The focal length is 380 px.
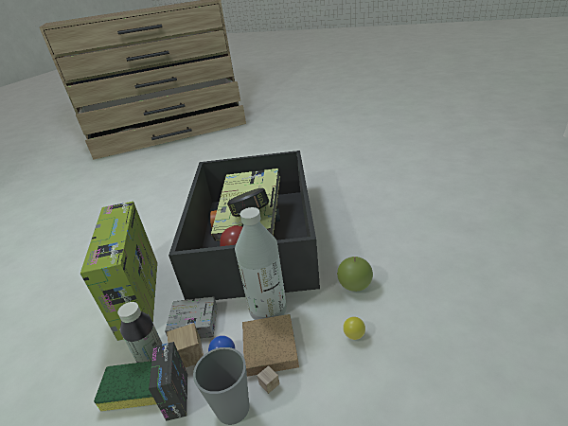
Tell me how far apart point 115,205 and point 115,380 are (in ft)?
1.084

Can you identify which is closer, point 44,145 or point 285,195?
point 285,195

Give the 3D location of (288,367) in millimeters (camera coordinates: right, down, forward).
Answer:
(7, 240, 581)

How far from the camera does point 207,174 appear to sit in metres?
0.995

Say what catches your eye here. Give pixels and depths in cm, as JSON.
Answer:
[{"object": "sponge", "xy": [125, 387], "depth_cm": 55.8}, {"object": "block", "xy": [268, 380], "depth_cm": 54.7}, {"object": "can", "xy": [248, 201], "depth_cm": 76.8}, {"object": "ball", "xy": [354, 328], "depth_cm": 59.8}]

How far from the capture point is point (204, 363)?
511mm

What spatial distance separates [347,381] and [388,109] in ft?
3.932

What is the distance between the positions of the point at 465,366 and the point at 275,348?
0.935ft

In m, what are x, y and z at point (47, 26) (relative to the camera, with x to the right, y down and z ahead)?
(-0.761, -0.601, 1.259)

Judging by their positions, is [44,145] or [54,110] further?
[54,110]

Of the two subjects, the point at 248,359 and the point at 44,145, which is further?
the point at 44,145

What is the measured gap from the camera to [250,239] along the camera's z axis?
0.586 metres

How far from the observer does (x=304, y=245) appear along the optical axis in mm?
666

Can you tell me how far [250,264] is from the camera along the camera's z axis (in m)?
0.596

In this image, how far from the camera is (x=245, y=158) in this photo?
97.5 cm

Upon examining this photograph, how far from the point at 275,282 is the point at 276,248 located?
0.202 feet

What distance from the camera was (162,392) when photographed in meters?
0.499

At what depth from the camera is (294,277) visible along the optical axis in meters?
0.706
